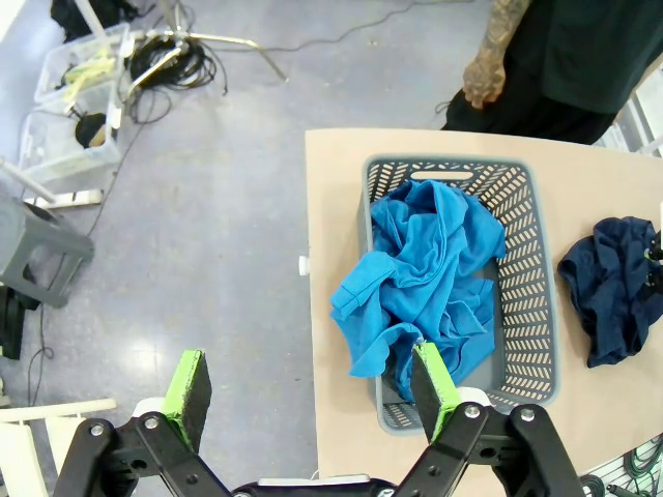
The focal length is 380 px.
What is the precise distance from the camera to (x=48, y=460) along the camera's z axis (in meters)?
1.114

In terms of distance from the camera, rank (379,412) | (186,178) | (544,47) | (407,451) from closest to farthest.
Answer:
(379,412) → (407,451) → (544,47) → (186,178)

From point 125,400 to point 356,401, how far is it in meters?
1.182

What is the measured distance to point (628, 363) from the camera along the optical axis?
497mm

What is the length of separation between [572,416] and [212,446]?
1.188 metres

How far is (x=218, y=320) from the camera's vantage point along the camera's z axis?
4.294 ft

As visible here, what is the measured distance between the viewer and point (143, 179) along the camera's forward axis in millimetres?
1431

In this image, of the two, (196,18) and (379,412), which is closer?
(379,412)

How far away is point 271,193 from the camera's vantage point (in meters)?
1.430

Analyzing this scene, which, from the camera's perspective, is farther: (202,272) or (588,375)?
(202,272)

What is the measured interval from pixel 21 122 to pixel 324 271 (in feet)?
7.366

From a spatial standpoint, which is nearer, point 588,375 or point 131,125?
point 588,375

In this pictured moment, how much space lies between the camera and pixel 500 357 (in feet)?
1.586

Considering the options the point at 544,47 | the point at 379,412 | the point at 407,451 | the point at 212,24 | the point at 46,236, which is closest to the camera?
the point at 379,412

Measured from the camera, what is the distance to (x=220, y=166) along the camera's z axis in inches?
57.19

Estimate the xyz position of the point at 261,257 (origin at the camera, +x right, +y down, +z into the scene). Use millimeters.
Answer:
(-257, 30, 1368)

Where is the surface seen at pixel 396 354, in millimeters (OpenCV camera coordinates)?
(76, 122, 419)

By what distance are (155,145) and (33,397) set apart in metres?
1.268

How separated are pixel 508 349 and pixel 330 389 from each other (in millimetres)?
254

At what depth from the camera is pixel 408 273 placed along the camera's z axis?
40.3 centimetres

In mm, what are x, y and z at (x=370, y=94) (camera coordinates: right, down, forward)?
(174, -685, 1561)

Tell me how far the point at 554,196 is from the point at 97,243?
1.578 meters

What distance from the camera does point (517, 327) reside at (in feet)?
1.496
